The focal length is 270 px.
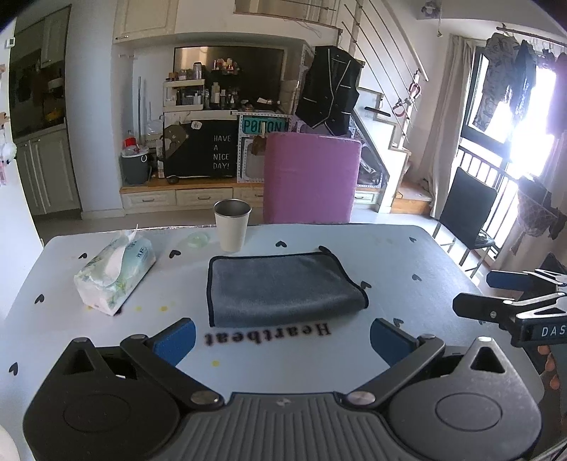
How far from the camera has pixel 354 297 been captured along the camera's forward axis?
49.0cm

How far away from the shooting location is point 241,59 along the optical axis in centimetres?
180.4

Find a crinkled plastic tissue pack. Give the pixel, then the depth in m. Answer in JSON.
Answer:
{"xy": [115, 275], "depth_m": 0.416}

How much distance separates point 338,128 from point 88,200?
2.221 metres

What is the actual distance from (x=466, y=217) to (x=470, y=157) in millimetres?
1339

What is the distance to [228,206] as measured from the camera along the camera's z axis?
0.583 metres

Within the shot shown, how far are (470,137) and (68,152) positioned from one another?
392.1 centimetres

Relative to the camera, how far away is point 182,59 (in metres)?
1.684

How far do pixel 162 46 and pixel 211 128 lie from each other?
993mm

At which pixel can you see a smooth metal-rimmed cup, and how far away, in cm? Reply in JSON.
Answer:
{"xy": [232, 225], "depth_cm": 55.6}

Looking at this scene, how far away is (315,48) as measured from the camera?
4.841 ft

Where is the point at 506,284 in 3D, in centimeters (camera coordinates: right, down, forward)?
(24.4, 2.8, 21.1)

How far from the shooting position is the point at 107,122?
1.504 meters

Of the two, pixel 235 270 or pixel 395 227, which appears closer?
pixel 235 270

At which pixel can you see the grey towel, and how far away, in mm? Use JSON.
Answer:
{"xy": [284, 289], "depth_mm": 520}

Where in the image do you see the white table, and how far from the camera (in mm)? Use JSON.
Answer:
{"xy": [408, 255], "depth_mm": 685}

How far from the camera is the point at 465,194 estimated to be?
58.40 inches

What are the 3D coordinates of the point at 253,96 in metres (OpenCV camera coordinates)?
(-0.259, -1.453, 2.041)

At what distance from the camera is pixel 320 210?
2.118 m

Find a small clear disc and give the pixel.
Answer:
(198, 240)

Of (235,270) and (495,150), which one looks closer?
(235,270)
